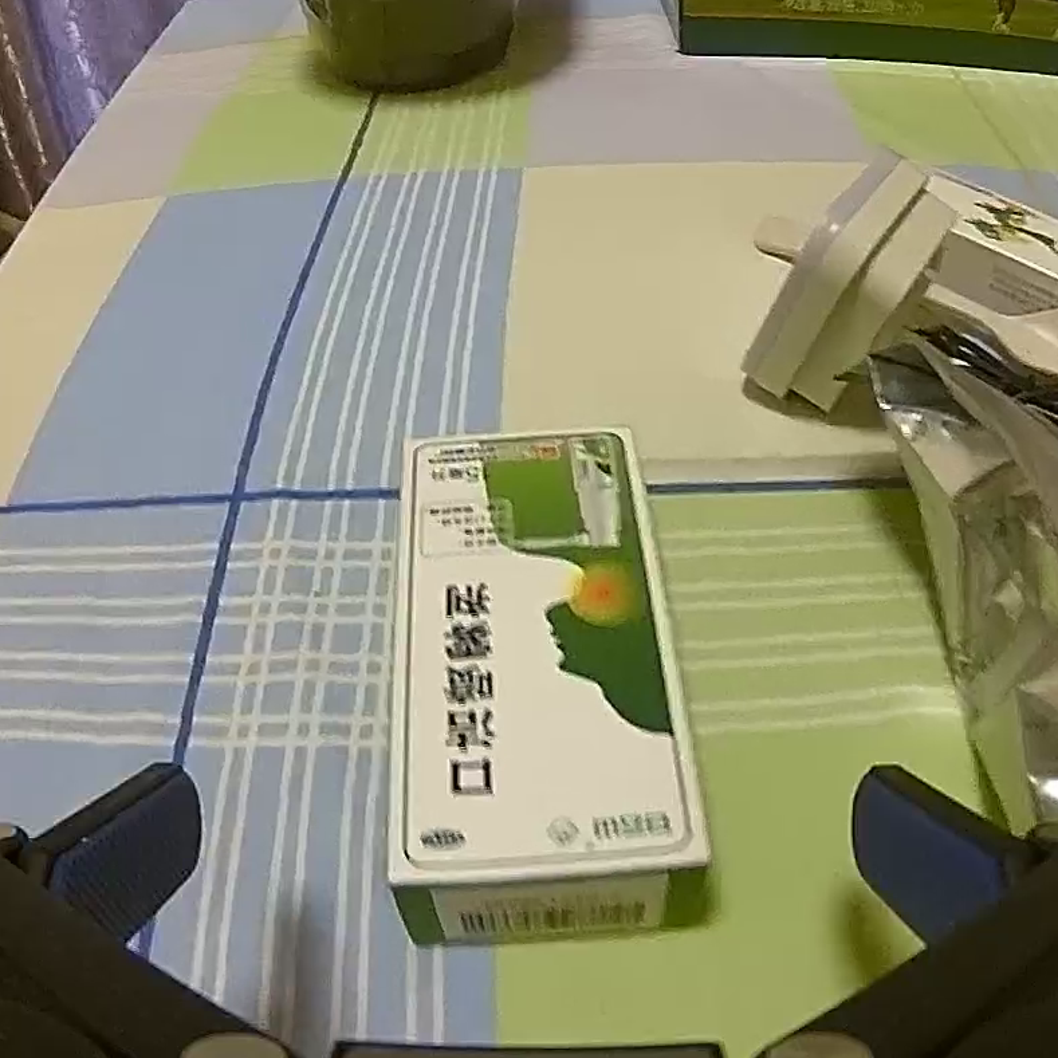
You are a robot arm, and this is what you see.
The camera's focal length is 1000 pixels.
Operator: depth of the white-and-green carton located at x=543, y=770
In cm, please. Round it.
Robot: 17 cm
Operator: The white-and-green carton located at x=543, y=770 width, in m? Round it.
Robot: 0.05 m
